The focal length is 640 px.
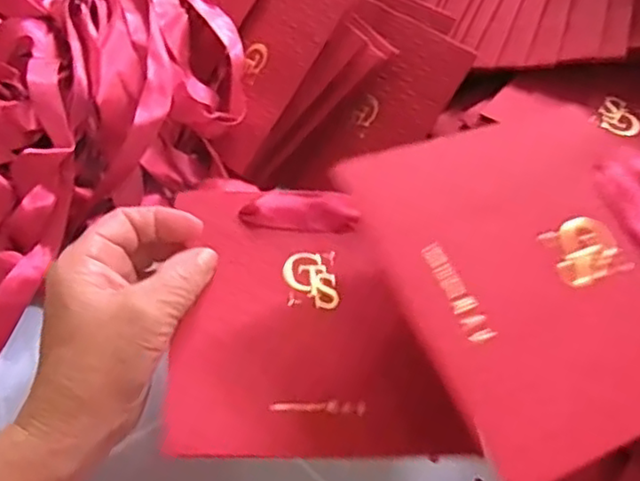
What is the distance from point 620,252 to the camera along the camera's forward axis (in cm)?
29.0

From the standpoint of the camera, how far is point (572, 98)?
0.448 metres

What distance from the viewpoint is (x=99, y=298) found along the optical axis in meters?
0.270

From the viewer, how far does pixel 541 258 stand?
0.282 m

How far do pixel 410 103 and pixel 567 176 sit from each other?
15.8 cm

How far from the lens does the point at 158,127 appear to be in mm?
408

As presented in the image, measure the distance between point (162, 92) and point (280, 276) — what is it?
16.5 cm

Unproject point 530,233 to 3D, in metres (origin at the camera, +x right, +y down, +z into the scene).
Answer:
(0.087, -0.004, 0.287)

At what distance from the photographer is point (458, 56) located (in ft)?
1.457

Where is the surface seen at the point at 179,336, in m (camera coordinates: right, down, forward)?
(-0.066, 0.044, 0.292)

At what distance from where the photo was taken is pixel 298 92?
429 millimetres

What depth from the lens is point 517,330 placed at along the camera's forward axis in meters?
0.262

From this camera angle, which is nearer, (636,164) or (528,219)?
(528,219)

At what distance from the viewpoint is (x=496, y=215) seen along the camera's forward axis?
287 mm

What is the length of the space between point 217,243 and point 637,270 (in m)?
0.188

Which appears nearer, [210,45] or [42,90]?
[42,90]

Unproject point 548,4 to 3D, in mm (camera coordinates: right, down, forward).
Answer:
(152, -162, 459)

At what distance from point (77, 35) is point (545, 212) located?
1.053ft

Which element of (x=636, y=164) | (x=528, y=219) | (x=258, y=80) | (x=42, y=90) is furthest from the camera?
(x=258, y=80)

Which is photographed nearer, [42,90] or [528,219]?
[528,219]

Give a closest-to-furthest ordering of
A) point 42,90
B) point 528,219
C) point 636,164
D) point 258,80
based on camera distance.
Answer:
point 528,219 < point 636,164 < point 42,90 < point 258,80

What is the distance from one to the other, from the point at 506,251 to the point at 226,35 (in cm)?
27.0

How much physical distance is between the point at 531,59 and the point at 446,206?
0.705ft
